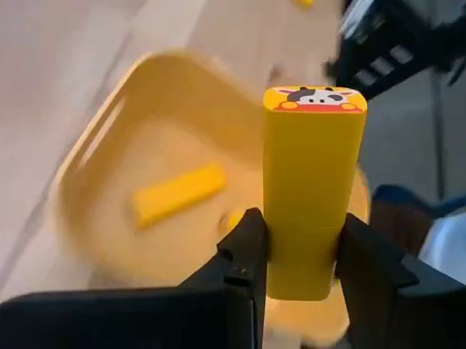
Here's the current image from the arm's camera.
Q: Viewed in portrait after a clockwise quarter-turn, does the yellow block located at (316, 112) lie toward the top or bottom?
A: bottom
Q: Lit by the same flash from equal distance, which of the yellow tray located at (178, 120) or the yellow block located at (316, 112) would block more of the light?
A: the yellow tray
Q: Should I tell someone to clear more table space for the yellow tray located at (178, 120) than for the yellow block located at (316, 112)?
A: yes
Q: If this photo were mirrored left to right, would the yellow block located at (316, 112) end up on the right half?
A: no
